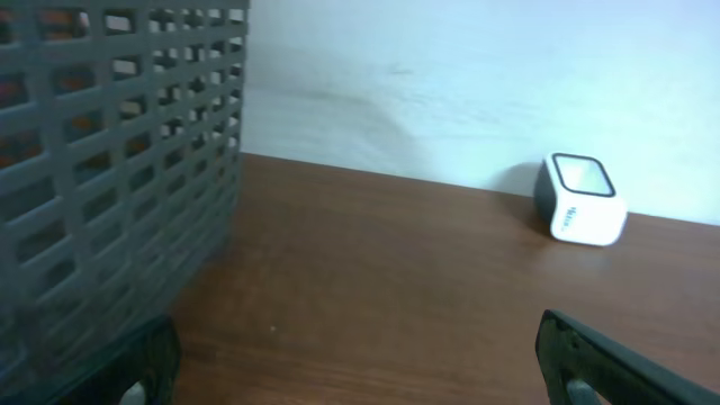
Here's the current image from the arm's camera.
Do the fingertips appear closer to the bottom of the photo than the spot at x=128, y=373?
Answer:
No.
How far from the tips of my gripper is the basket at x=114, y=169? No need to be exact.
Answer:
0.18 m.
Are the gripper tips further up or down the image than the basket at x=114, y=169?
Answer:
Down.
